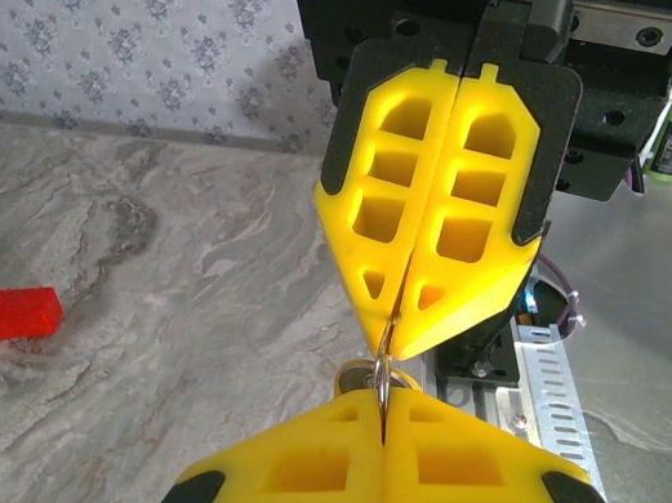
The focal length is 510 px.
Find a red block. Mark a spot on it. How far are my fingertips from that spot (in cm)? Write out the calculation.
Where the fingertips would meet: pixel (381, 422), depth ~ 9.3 cm
Red block: pixel (10, 314), depth ~ 40.1 cm
Ahead = object depth - fingertip depth = 40.1 - 9.3 = 30.8 cm
Right of the fingertips ~ -29.2 cm
Down from the fingertips ~ 3.1 cm
Straight-line distance = sqrt(ahead**2 + right**2 + down**2) = sqrt(30.8**2 + (-29.2)**2 + 3.1**2) = 42.6 cm
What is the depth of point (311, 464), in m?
0.07
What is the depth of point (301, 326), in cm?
45.2
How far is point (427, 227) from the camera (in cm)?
10.9
